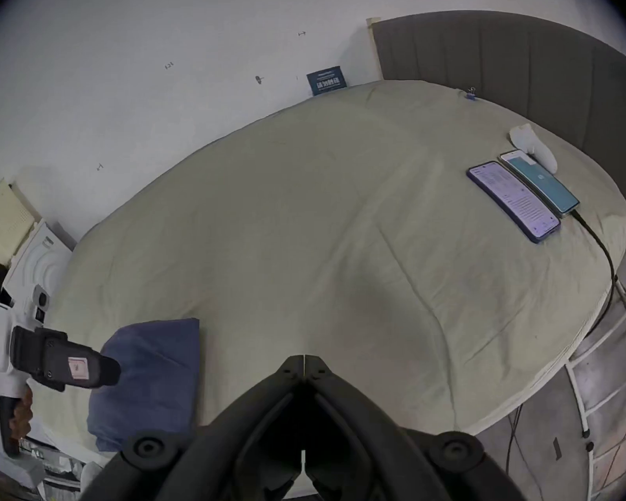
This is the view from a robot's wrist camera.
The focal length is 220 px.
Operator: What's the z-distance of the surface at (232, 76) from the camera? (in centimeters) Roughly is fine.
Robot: 78
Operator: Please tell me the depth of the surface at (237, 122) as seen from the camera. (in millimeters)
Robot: 932
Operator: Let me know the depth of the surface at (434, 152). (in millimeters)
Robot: 341
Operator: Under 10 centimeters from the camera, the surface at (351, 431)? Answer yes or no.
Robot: yes
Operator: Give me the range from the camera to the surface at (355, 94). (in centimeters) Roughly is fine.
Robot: 72
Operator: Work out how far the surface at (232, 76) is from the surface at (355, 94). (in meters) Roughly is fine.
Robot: 0.57
